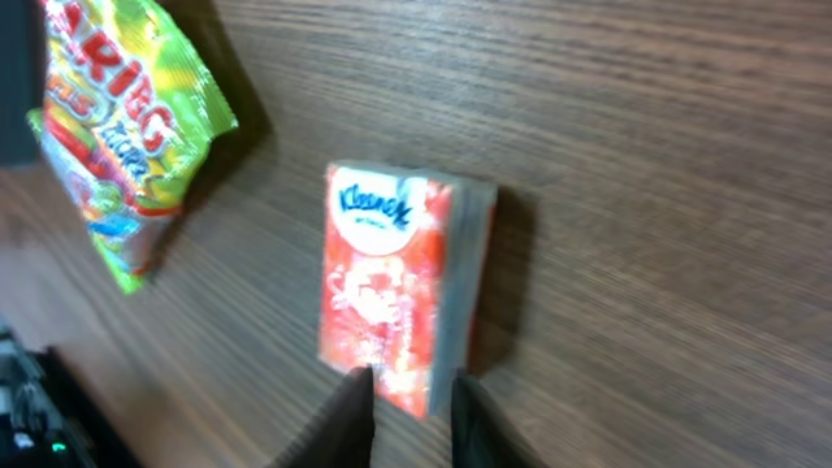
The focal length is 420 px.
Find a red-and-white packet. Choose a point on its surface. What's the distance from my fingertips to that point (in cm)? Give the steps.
Where the fingertips would meet: pixel (411, 387), depth ≈ 9.5 cm
Red-and-white packet: pixel (408, 215), depth ≈ 11.1 cm
Forward = object depth - fingertip depth = 11.1 - 9.5 = 1.6 cm
Right of the fingertips ≈ -0.1 cm
Down from the fingertips ≈ -4.0 cm
Total distance = √(forward² + right² + down²) = √(1.6² + (-0.1)² + (-4.0)²) = 4.3 cm
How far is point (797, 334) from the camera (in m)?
0.098
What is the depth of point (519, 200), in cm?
13.1
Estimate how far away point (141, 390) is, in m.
0.328
